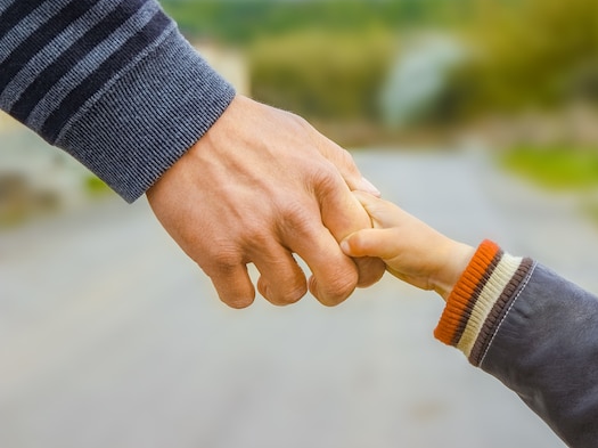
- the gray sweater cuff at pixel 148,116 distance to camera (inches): 26
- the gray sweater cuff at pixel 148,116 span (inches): 3
